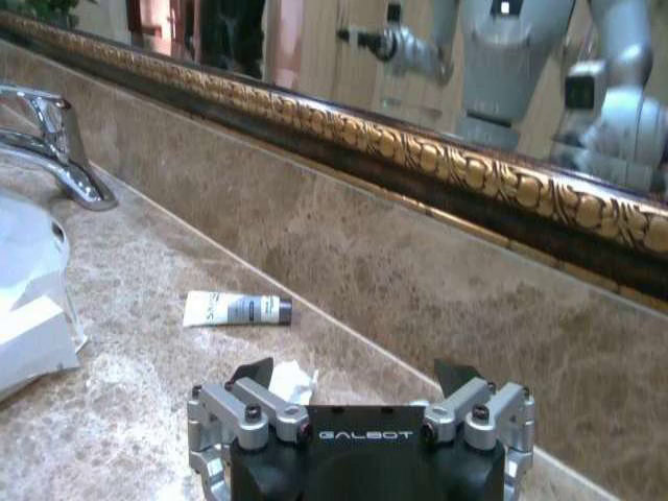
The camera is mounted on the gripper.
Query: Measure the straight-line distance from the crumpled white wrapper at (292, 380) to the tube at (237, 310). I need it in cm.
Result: approximately 9.5 cm
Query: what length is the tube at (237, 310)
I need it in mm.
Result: approximately 118 mm
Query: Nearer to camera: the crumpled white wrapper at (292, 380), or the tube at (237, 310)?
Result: the crumpled white wrapper
